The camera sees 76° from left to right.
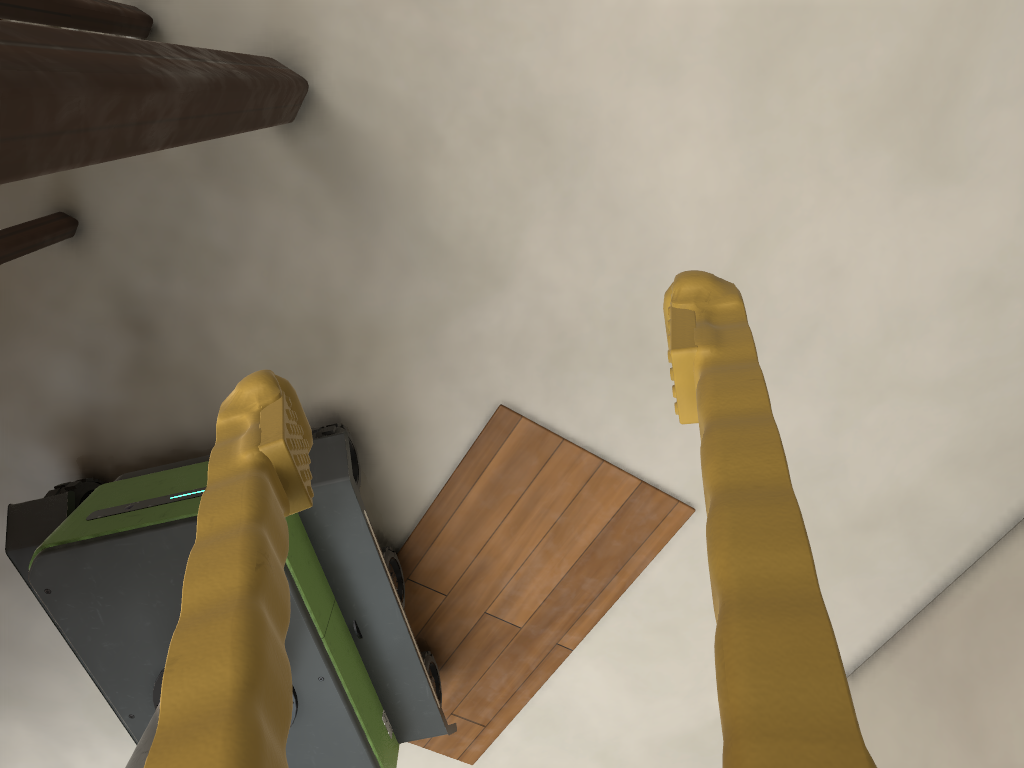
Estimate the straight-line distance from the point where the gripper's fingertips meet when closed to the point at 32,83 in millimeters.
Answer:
279

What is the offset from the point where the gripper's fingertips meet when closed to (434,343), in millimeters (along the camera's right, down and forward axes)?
(-108, -55, 798)

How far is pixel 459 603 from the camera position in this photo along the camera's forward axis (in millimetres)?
1175

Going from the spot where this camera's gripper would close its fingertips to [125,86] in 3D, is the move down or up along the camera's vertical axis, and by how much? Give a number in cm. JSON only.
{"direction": "up", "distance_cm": 16.7}

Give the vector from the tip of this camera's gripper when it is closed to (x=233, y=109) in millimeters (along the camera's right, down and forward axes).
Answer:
(-240, -238, 404)

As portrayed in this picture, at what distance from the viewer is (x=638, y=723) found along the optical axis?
4.430ft

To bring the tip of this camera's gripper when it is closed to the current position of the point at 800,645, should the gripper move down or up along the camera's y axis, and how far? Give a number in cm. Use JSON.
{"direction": "down", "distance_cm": 3.2}

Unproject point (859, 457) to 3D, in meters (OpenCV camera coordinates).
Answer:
(0.591, 0.125, 1.103)

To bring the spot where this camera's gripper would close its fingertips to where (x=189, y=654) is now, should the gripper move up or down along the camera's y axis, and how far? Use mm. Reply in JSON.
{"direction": "down", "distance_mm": 41}

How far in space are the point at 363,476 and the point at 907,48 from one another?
0.98 m

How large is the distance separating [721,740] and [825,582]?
44.8 cm

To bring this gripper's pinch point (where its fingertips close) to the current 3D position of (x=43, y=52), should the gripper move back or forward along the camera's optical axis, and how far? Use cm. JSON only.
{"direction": "forward", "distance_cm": 15.7}

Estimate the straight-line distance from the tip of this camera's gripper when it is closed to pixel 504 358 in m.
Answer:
0.82

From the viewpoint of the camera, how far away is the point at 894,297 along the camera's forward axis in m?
0.98

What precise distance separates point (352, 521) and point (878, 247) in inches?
33.72

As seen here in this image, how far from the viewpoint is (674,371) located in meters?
0.14

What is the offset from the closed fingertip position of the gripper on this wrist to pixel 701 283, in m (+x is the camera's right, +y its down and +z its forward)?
(0.053, -0.018, -0.019)

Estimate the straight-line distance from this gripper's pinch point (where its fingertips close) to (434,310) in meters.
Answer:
0.79

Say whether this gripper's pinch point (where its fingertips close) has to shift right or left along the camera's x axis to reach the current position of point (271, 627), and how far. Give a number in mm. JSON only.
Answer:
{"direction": "left", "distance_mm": 27}

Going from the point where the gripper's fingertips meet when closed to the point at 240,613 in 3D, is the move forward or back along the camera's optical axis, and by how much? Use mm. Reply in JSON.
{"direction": "back", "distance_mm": 82}
